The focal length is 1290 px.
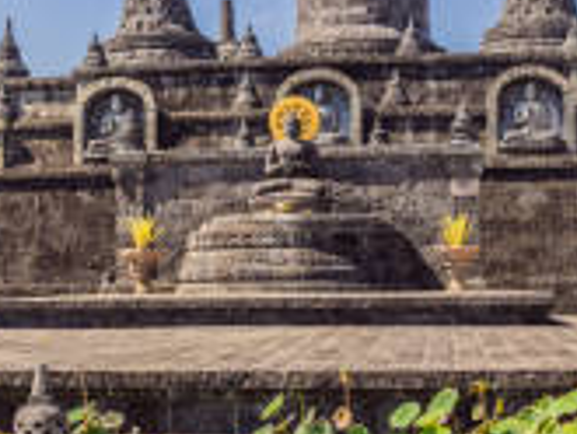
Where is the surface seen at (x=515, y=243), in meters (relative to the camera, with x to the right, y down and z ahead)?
(3.77, 0.43, 21.55)

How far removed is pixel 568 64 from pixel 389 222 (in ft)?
34.2

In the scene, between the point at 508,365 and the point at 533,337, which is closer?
the point at 508,365

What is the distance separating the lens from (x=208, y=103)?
28422mm

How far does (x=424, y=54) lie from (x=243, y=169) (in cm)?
915

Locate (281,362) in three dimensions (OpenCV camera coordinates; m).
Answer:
(-0.06, 1.16, 10.31)

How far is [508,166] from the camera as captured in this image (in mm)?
21715

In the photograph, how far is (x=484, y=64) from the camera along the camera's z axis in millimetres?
27632

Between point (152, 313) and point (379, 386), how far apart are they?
629cm

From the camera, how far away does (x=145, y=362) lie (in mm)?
10533

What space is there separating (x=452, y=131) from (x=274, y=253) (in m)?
8.95

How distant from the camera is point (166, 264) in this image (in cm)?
2064

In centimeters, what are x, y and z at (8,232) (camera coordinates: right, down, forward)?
(-519, 29, 2387)

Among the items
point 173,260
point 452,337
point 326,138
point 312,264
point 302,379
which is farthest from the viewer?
point 326,138

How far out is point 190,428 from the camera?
9.54 metres

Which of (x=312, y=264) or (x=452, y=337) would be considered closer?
(x=452, y=337)

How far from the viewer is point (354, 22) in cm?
3166

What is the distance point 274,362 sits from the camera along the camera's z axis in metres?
10.3

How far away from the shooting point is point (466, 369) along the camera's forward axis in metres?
9.31

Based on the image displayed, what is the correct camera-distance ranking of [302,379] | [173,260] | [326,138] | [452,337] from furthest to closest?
[326,138] → [173,260] → [452,337] → [302,379]

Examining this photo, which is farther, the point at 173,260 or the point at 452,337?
the point at 173,260

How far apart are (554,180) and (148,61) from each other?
1332cm

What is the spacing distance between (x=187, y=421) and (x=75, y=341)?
14.6 ft
